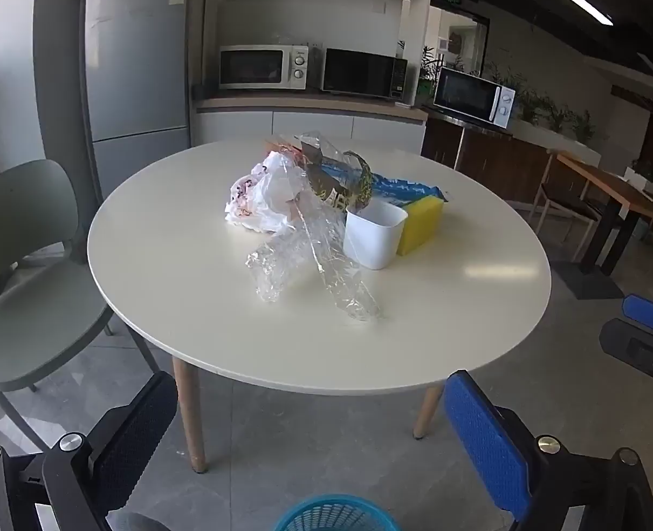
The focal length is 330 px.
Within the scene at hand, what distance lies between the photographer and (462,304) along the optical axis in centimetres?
33.9

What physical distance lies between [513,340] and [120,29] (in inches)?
66.35

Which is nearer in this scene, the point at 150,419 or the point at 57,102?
the point at 150,419

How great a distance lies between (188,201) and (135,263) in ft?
0.559

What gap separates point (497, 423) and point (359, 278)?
0.863 feet

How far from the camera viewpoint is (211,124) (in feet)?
4.712

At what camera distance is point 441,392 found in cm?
75.4

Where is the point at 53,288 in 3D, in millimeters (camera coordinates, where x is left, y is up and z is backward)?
(723, -51, -658)

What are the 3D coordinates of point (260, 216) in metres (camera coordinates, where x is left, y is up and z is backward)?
(0.077, 0.058, -0.380)

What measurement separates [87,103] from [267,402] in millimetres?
1523

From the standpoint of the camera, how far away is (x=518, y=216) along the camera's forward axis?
1.908ft

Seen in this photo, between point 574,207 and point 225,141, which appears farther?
point 574,207

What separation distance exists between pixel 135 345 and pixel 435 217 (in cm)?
114.7

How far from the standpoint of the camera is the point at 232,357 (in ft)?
0.827

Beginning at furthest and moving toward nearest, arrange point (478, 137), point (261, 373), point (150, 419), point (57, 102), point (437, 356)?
point (478, 137) → point (57, 102) → point (437, 356) → point (261, 373) → point (150, 419)

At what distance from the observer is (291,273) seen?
343mm

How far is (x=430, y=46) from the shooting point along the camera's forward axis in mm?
1891

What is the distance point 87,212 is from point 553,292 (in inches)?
105.87

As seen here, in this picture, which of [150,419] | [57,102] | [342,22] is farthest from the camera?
[342,22]

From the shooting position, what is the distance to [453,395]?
109mm

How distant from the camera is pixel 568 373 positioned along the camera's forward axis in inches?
45.20

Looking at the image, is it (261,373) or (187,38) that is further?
(187,38)

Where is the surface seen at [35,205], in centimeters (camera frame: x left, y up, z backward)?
(80.5, 18.4, -64.9)
